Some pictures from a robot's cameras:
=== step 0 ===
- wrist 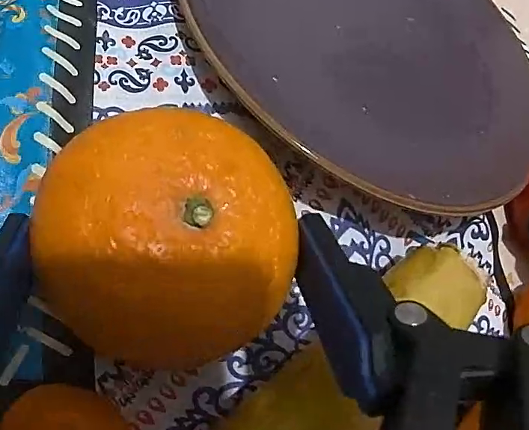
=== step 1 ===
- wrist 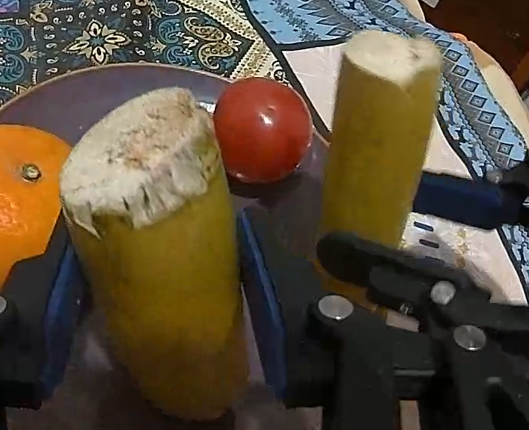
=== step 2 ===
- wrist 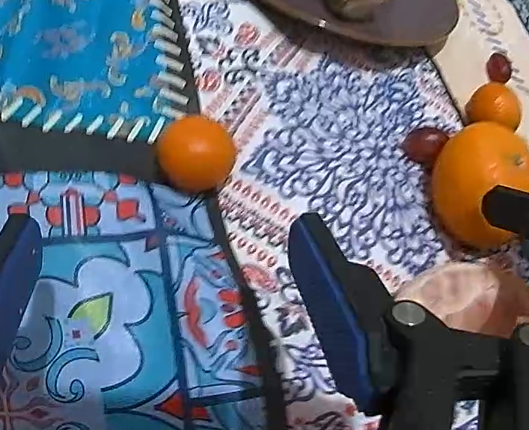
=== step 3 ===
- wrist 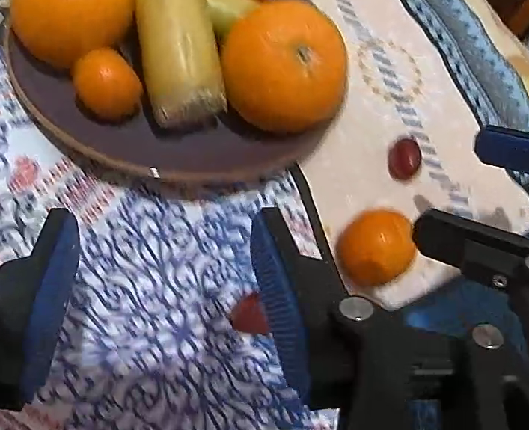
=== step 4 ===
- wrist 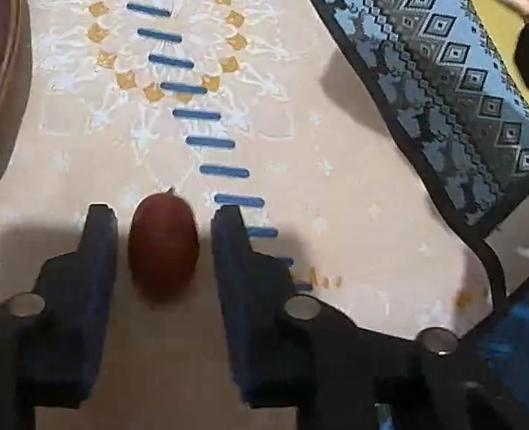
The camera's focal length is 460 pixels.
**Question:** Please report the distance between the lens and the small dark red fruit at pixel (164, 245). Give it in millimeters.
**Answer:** About 115 mm

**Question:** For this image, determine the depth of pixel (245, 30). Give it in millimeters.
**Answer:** About 151 mm

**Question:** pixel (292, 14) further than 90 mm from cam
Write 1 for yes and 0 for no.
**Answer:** 1

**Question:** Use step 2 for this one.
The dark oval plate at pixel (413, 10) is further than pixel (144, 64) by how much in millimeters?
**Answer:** About 81 mm

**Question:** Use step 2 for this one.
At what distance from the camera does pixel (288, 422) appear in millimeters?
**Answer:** About 155 mm

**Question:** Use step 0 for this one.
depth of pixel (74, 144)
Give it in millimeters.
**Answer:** About 98 mm

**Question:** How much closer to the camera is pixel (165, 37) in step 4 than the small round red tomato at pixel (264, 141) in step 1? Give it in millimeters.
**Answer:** 56 mm

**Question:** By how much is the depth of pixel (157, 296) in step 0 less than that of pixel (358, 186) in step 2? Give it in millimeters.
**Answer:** 133 mm

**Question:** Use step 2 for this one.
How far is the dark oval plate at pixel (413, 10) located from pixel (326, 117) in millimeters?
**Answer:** About 137 mm

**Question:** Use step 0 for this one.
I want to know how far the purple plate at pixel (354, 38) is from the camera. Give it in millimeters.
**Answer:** About 194 mm

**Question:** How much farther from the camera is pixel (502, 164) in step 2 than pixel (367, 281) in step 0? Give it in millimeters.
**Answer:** 108 mm

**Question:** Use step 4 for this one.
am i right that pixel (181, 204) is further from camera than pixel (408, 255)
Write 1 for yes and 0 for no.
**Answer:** 0

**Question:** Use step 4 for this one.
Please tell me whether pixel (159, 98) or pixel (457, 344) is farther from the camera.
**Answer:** Pixel (159, 98)

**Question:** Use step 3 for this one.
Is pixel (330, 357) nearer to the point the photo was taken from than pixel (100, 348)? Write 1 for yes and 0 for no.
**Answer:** 1

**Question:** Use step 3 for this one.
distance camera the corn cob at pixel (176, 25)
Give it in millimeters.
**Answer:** About 192 mm

